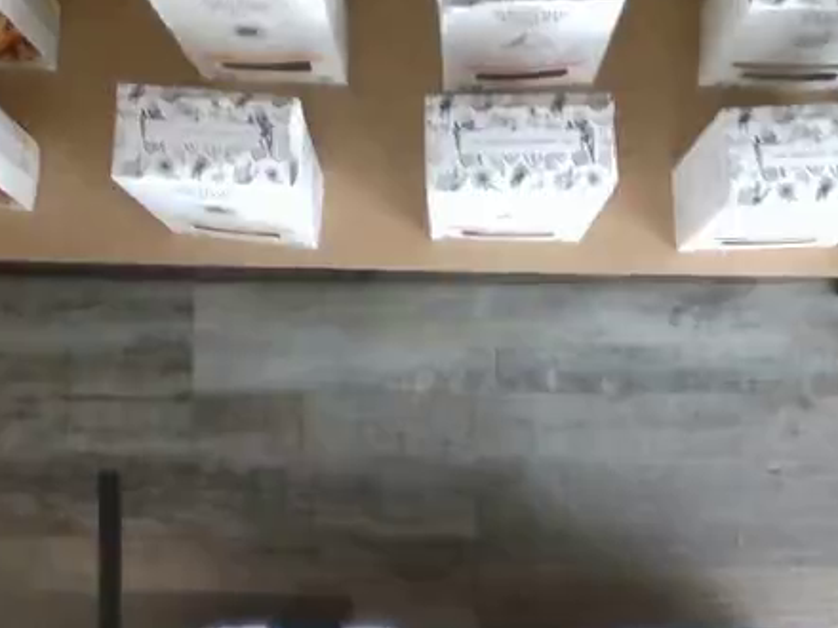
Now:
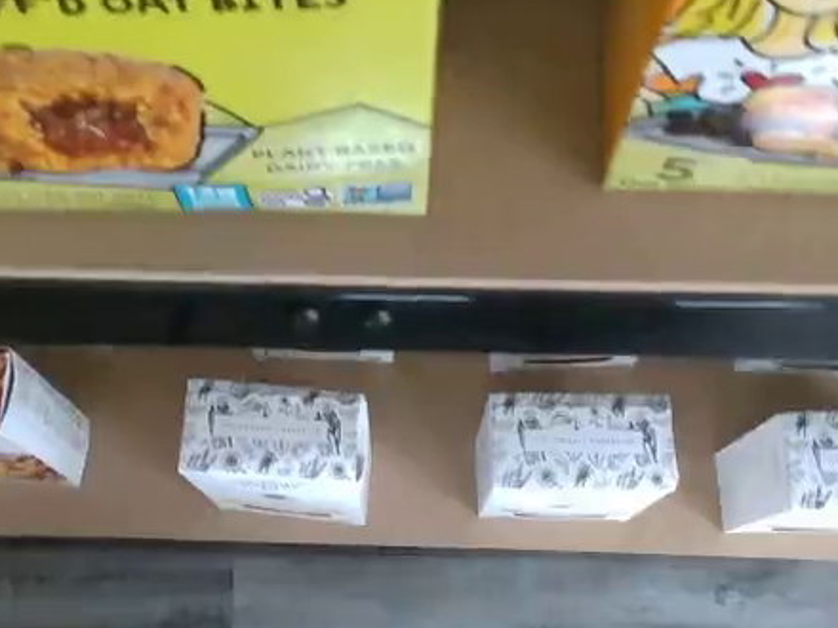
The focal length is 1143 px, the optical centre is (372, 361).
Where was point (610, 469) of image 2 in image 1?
[547, 169]
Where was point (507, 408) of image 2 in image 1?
[443, 110]
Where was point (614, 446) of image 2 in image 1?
[551, 146]
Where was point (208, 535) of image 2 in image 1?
[160, 259]
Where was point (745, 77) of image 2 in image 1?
out of view
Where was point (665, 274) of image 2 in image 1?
out of view
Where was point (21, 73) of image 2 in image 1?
out of view
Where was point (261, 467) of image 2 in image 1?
[194, 172]
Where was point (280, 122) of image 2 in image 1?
out of view
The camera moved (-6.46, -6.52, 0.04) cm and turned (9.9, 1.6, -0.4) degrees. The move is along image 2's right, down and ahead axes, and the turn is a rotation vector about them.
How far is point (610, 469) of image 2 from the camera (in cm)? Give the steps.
In image 1: (547, 169)
Lens distortion: small
Corrected for the turn = (547, 169) rotated by (-9.9, -1.6, 0.4) degrees = (513, 370)
Parallax in y = 370 − 469 = -99 px
Pixels from centre = 370 − 361 = 9 px
Depth = (focal length × move down − pixels from centre × move ahead) ÷ parallax = (1143 × (-6.52) − 9 × 0.04) ÷ (-99) = (-7452.36 − 0.36) ÷ (-99) = -7452.72 ÷ (-99) = 75.3 cm
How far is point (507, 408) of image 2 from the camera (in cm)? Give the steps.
In image 1: (443, 110)
Lens distortion: small
Corrected for the turn = (443, 110) rotated by (-9.9, -1.6, 0.4) degrees = (411, 312)
Parallax in x = 411 − 507 = -96 px
Pixels from centre = 411 − 372 = 39 px
Depth = (focal length × move right − pixels from centre × move ahead) ÷ parallax = (1143 × (-6.46) − 39 × 0.04) ÷ (-96) = (-7383.78 − 1.56) ÷ (-96) = -7385.34 ÷ (-96) = 76.9 cm
